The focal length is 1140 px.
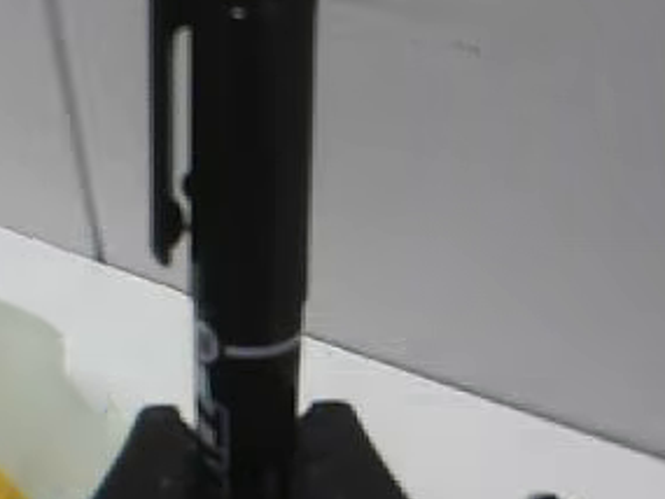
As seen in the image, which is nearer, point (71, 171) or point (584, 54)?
point (584, 54)

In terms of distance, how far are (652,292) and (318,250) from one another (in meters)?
0.123

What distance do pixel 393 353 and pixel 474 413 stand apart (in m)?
0.039

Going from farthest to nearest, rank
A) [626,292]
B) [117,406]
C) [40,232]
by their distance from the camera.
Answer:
[40,232], [117,406], [626,292]

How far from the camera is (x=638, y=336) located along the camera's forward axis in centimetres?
38.4

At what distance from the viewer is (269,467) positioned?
0.108m

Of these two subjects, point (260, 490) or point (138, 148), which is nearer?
point (260, 490)

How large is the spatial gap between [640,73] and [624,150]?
2.6 cm

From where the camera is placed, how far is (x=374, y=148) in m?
0.389

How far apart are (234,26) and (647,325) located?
313mm

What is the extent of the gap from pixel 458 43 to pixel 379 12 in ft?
0.088

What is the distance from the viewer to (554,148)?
14.00 inches

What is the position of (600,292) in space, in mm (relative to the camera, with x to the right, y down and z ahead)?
(87, 14, 380)

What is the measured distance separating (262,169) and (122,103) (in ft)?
1.157

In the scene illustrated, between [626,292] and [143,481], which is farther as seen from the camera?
[626,292]

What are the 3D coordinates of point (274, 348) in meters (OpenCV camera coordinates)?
(-0.005, 0.009, 0.103)

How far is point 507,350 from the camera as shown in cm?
41.5

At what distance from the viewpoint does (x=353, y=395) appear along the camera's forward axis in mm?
436

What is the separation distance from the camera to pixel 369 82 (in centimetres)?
37.4

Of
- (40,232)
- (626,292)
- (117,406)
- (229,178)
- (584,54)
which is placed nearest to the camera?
(229,178)

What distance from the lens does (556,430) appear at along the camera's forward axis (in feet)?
1.382

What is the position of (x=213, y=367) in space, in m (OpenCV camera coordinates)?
(-0.011, 0.011, 0.105)

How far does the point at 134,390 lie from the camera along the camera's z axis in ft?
1.441
